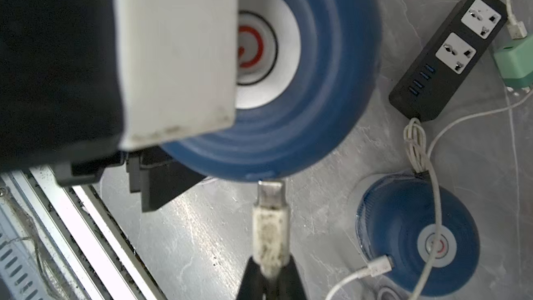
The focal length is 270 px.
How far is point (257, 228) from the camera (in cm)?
8.1
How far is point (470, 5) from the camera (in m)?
0.315
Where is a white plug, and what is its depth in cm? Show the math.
Pixel: (270, 228)
Opposite edges: (252, 230), (289, 230)
Size in pixels = 289 − 252 = 37 px
True size ≈ 1.1 cm
Depth = focal length × true size ÷ size in pixels = 270 × 1.1 ÷ 37 = 8.0 cm
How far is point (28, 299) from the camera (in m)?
0.322
